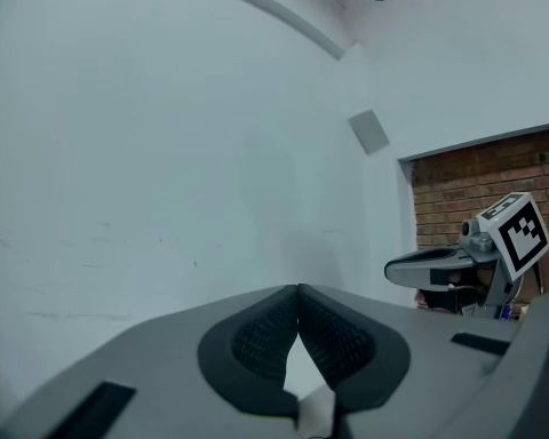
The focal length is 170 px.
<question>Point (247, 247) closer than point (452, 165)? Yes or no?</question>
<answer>yes</answer>
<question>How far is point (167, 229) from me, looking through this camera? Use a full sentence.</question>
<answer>In this image, the depth of point (167, 229) is roughly 38.9 centimeters.</answer>
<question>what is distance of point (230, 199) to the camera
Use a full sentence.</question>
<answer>Point (230, 199) is at a depth of 47.0 centimeters.</answer>
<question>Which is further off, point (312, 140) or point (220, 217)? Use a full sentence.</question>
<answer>Between point (312, 140) and point (220, 217), the more distant from the lens is point (312, 140).</answer>
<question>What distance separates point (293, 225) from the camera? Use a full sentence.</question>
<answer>Point (293, 225) lies at roughly 57.6 centimeters from the camera.</answer>
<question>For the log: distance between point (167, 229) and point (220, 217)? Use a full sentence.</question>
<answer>Point (220, 217) lies at a distance from point (167, 229) of about 13.3 centimeters.</answer>
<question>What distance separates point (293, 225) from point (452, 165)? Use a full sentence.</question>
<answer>Measured point to point, point (293, 225) and point (452, 165) are 93.6 centimeters apart.</answer>
